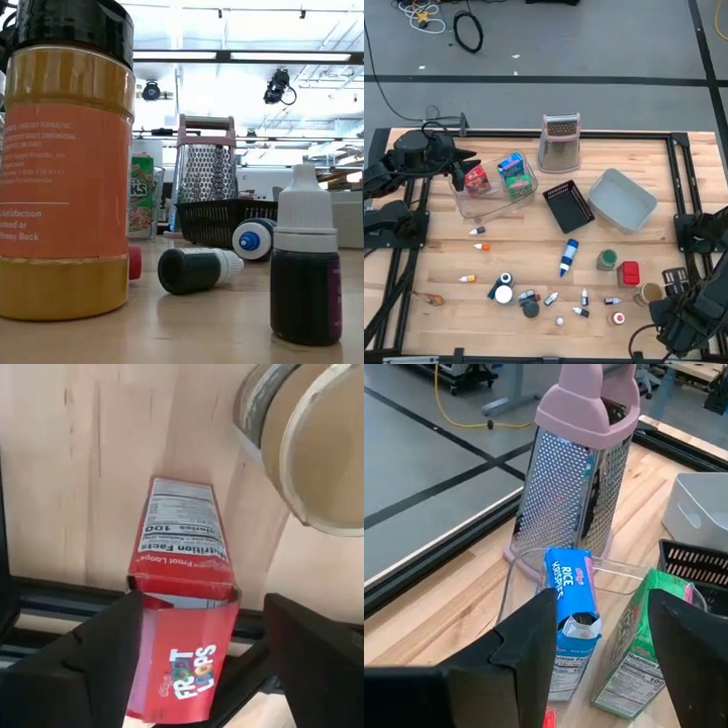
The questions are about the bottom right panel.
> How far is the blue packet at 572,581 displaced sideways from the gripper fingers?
Something like 1.2 cm to the left.
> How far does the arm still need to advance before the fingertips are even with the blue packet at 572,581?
Something like 11.1 cm.
